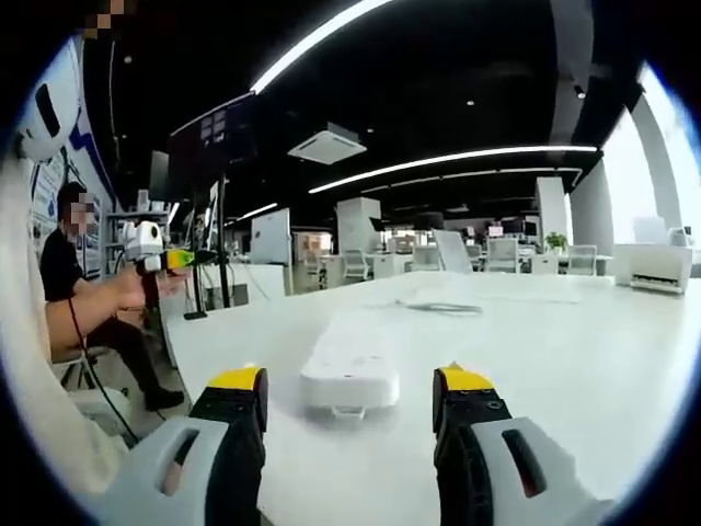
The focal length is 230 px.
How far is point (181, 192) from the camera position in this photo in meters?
1.077

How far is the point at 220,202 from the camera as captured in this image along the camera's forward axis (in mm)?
961

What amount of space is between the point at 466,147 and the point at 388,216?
2.665m

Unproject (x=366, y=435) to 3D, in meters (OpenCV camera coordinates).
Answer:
(0.011, 0.115, 0.127)

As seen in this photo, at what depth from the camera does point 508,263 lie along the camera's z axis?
100.29 inches

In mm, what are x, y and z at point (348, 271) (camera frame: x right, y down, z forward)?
(-17, 90, 4371)

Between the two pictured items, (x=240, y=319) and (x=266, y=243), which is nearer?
(x=240, y=319)

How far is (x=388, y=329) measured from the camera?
35.8cm

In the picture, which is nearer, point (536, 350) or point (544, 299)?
point (536, 350)

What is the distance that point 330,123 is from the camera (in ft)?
9.101

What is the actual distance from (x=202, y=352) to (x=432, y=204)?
5804mm

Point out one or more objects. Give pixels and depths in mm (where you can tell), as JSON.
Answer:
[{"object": "seated person", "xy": [59, 256]}, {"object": "white table", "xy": [570, 362]}, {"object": "white power strip", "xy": [351, 366], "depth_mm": 159}]

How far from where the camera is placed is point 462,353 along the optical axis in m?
0.243

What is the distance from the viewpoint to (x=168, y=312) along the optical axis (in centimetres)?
133.1

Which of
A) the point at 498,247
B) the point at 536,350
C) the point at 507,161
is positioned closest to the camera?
the point at 536,350

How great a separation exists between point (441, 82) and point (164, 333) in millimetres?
3718

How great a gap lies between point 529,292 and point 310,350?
625mm

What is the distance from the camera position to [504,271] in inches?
101.43
